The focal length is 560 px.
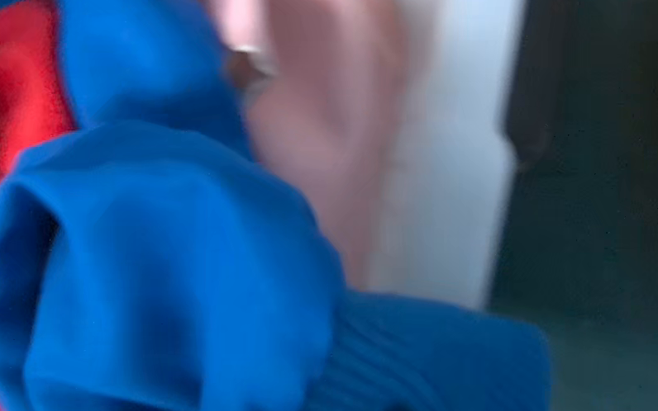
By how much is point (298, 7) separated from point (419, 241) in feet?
0.197

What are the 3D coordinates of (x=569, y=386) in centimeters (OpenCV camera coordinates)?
(7.7, 5.4, 19.9)

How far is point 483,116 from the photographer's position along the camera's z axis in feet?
0.360

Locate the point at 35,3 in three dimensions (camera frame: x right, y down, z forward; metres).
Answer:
(-0.072, -0.046, 0.125)

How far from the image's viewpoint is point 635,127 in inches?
7.67

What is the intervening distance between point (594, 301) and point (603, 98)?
63mm

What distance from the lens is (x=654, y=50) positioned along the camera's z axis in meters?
0.194

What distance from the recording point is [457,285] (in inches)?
4.32

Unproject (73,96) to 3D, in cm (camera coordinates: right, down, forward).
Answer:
(-5.7, -2.3, 11.6)

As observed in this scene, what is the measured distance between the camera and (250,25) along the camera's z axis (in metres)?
0.117

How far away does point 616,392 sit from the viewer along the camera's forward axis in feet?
0.642

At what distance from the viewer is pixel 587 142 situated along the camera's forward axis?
0.651ft

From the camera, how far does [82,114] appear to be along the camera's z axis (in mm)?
114

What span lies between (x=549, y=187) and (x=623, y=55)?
0.048m

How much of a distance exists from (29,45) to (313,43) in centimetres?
6.7

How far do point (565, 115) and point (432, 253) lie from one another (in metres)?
0.116

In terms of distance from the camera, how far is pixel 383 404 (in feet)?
0.234
